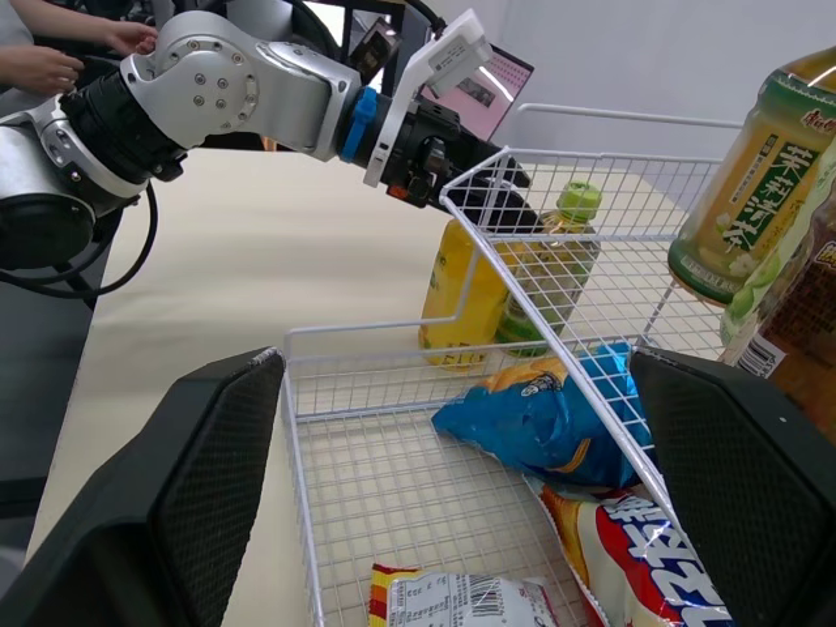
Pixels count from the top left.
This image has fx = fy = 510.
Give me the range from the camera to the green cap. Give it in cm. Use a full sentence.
From where the picture was taken, the green cap is about 35.8 cm away.
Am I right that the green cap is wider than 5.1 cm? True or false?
false
